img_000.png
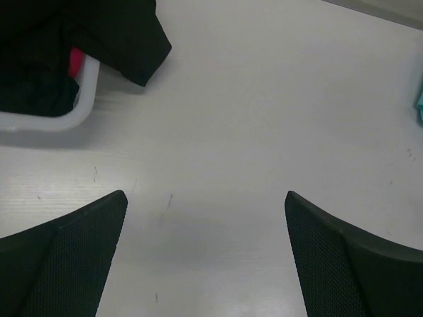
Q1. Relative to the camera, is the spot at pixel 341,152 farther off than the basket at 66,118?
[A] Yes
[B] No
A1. [A]

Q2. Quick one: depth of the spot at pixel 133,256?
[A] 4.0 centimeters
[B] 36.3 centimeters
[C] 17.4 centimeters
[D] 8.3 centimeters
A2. [B]

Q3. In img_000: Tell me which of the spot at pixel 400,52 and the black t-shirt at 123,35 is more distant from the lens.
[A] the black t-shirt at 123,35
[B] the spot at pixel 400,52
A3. [B]

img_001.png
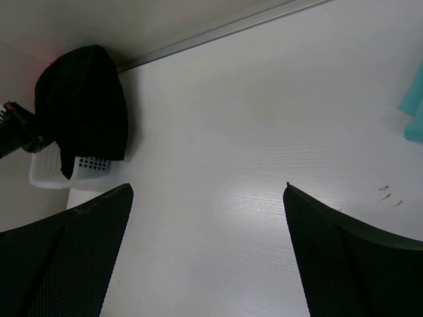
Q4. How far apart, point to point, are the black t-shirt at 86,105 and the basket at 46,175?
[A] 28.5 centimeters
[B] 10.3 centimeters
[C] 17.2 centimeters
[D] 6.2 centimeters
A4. [A]

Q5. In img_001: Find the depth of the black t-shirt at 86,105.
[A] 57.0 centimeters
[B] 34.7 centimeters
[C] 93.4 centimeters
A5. [A]

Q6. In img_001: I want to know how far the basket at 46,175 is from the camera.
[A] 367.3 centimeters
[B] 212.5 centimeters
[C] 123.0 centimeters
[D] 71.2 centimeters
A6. [D]

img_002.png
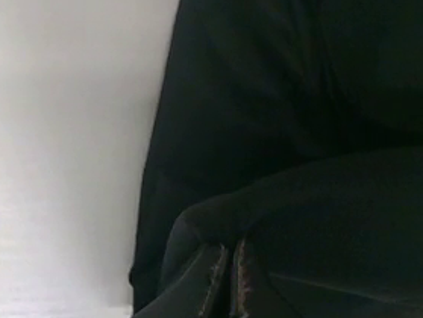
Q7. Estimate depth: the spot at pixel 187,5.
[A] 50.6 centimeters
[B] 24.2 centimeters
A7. [B]

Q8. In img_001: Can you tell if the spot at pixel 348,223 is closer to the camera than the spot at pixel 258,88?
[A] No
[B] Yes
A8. [B]

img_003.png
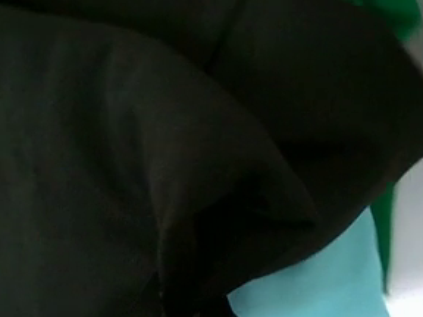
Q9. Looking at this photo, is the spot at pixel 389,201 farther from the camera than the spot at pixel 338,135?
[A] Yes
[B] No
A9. [A]

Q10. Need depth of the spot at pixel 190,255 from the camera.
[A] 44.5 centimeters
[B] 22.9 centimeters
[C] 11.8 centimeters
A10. [C]

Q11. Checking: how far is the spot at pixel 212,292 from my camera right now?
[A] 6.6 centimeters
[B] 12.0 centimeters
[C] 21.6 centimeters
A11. [B]

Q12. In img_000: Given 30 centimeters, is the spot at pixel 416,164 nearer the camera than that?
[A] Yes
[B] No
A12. [B]

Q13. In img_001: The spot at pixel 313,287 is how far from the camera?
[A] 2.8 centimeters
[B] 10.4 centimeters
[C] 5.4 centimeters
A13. [B]

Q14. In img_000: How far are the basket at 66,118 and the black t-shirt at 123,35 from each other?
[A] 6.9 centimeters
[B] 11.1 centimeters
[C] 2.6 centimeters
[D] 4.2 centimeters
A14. [B]

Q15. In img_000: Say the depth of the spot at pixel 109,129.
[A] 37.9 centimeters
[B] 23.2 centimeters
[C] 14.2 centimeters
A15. [A]

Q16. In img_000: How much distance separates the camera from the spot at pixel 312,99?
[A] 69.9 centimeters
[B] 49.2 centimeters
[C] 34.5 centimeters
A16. [B]

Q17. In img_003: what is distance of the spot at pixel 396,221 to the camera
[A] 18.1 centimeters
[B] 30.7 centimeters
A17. [B]

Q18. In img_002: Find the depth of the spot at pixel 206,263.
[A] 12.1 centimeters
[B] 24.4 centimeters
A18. [A]

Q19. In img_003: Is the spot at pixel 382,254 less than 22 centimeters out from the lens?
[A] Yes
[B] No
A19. [B]

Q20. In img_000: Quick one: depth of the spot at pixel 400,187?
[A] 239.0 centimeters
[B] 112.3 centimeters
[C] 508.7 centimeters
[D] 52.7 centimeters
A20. [D]

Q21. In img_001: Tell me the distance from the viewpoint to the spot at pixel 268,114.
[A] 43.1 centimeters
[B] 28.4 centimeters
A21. [A]

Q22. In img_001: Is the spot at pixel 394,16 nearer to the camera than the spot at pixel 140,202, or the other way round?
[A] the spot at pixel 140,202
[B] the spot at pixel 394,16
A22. [B]

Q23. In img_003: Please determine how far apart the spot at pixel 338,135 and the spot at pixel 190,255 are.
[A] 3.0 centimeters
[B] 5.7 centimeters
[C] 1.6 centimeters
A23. [B]

